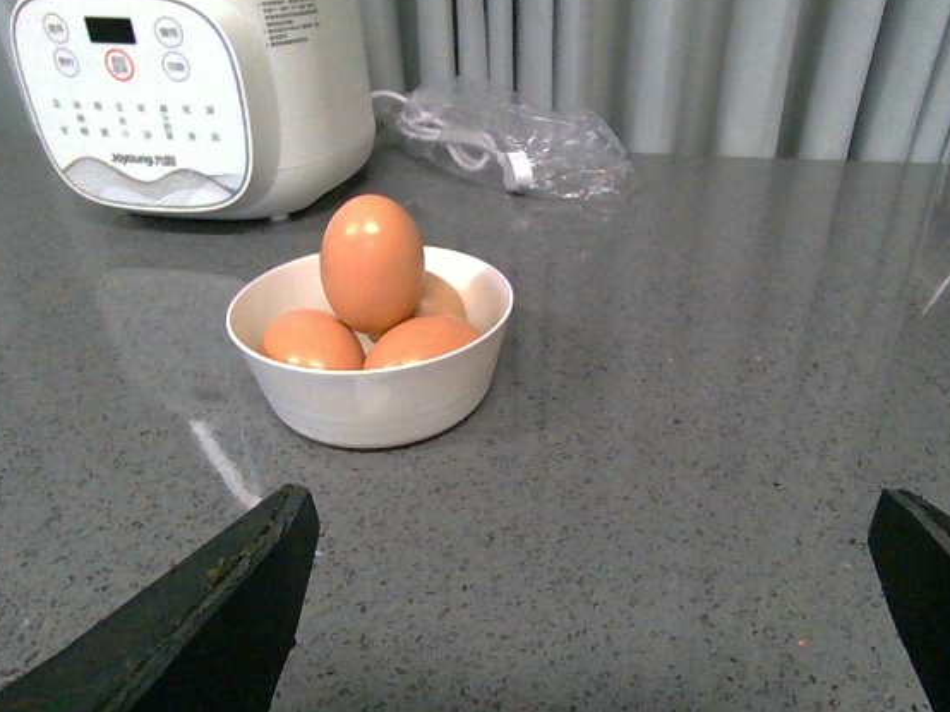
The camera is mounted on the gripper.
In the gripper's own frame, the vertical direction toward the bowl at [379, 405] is down.
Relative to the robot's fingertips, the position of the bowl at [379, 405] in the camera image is higher.
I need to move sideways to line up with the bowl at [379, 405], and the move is 63 millimetres to the left.
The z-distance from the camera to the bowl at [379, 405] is 254 millimetres.
